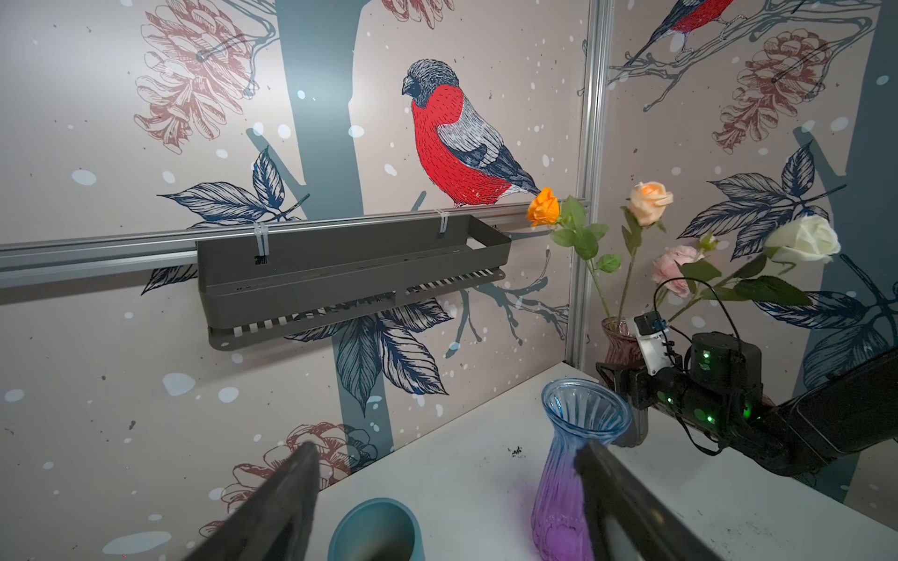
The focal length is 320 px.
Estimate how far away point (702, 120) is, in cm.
59.7
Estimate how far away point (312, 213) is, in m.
0.482
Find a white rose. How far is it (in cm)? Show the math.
Position in the image: (806, 240)
Opposite edges: (801, 217), (803, 261)
Apparent size = √((803 − 801)² + (261 − 217)²) = 44 px
Actual size ≈ 5.2 cm
Distance = focal length × actual size / apparent size = 320 × 5.2 / 44 = 37.8 cm
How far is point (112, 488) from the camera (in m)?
0.398
